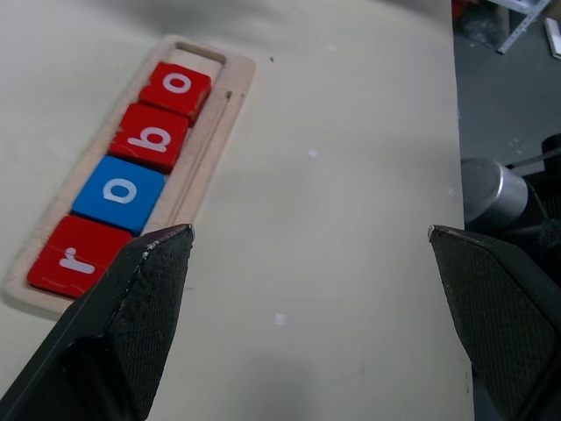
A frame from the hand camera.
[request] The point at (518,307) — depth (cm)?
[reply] 6.7 cm
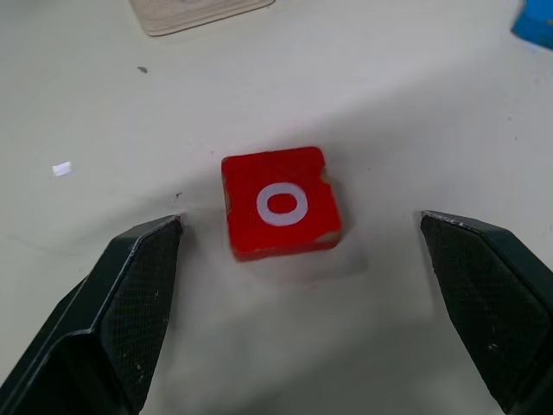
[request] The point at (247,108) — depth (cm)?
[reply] 12.8 cm
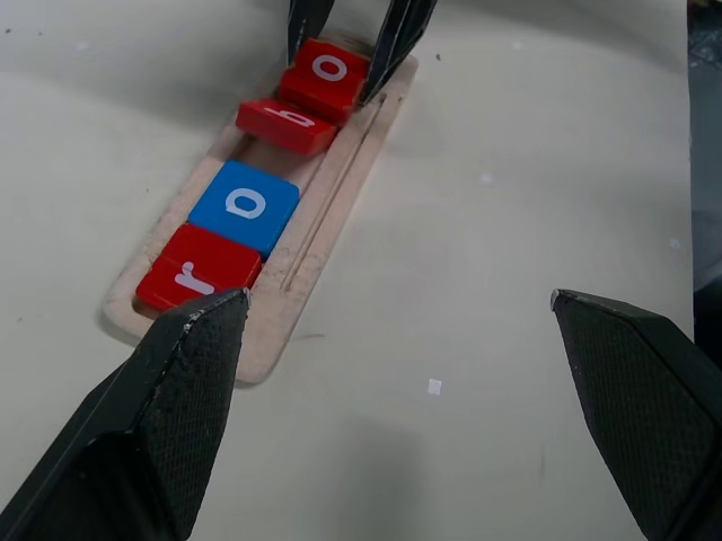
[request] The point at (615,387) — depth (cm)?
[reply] 7.9 cm
